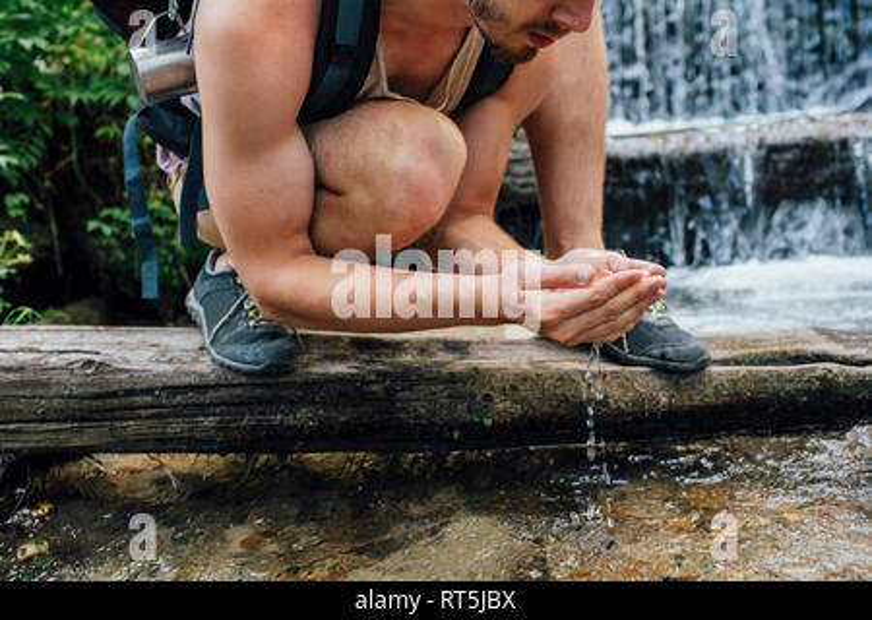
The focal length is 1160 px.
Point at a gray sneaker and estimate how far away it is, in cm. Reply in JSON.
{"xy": [237, 324], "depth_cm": 166.4}
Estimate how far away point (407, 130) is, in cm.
155.4
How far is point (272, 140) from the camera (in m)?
1.45
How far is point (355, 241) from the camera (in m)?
1.59
